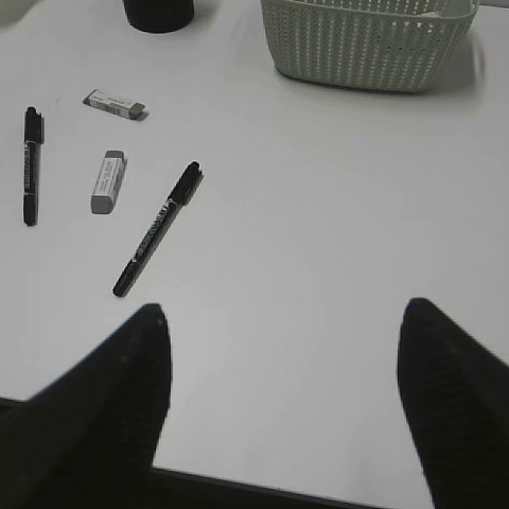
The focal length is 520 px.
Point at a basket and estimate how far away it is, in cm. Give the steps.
Pixel: (366, 44)
Opposite edges: (268, 46), (456, 46)
Size in the image = 456 − 268 = 188 px
Real size ≈ 17.7 cm
Depth = focal length × real size ÷ size in the image = 520 × 17.7 ÷ 188 = 49.0 cm
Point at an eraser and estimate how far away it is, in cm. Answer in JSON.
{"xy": [107, 180], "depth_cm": 42.6}
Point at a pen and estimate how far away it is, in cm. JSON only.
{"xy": [156, 227], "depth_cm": 40.2}
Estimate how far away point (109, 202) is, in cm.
41.8
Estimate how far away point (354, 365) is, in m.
0.346
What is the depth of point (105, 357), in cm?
9.1
